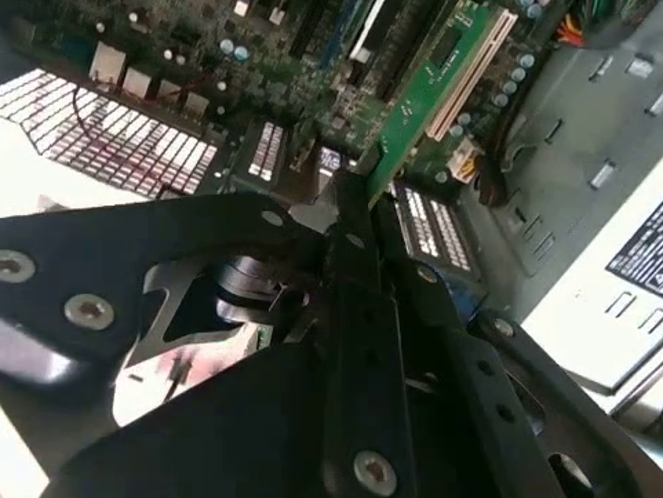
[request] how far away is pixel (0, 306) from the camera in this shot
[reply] 68 mm
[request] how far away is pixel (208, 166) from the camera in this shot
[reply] 307 mm
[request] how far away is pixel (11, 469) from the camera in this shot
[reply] 68 mm
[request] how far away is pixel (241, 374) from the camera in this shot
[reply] 80 mm
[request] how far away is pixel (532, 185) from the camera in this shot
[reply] 300 mm
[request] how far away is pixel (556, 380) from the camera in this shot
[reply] 112 mm
